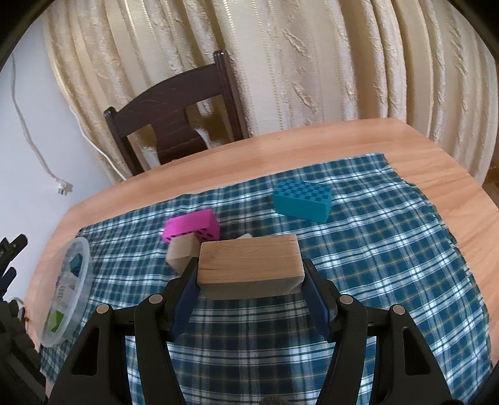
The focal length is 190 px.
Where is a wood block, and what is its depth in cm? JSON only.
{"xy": [264, 266], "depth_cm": 10.2}
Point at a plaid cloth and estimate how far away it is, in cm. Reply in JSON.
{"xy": [385, 245], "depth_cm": 14.7}
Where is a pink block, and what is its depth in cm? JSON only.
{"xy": [201, 222], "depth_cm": 19.7}
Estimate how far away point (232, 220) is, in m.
0.229
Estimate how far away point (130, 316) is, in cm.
6.3
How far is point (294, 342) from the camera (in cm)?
11.6
